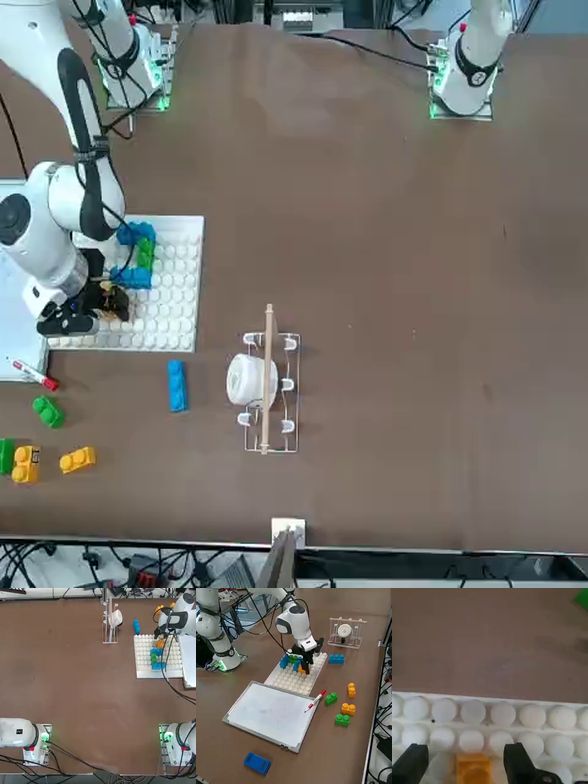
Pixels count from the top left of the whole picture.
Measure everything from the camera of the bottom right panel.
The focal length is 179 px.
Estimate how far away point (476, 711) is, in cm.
18.9
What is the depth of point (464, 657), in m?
0.226
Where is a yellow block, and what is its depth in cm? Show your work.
Pixel: (473, 775)
Edges: (456, 776), (491, 776)
Span in pixels = 491 - 456 = 35 px
Physical span ~ 3.1 cm
Depth = focal length * physical span / span in pixels = 179 * 3.1 / 35 = 15.9 cm
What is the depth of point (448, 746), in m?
0.194
